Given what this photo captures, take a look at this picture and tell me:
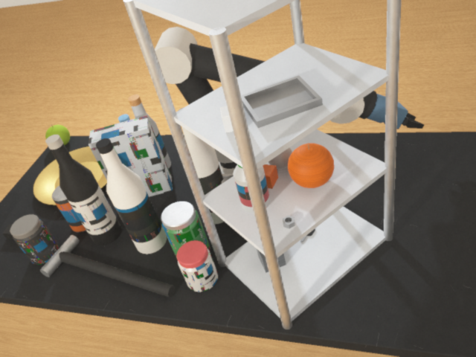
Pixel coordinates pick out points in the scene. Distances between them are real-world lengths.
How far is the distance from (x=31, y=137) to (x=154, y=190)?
2671 mm

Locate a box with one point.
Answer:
[135,152]

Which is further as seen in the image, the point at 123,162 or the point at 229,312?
the point at 123,162

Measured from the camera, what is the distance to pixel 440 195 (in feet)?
3.361

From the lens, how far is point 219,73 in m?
0.510

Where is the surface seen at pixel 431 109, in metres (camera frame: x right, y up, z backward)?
(1.174, 0.417, -2.764)

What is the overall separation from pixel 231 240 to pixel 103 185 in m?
0.436

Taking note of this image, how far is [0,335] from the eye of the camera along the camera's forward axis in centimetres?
213.9

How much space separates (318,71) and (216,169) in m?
0.350

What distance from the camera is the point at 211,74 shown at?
100.8 cm

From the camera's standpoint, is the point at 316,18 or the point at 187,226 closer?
the point at 187,226

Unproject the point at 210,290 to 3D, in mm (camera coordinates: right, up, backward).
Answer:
(-57, -235, -957)

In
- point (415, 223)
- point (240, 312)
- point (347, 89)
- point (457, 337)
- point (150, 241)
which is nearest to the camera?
point (347, 89)

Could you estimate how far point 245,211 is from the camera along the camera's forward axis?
82.2cm

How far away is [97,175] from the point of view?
1.339 m

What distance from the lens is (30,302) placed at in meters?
1.039

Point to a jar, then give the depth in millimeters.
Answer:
(34, 239), 1059 millimeters

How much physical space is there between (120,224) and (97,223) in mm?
98

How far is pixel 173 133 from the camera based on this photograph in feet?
2.502
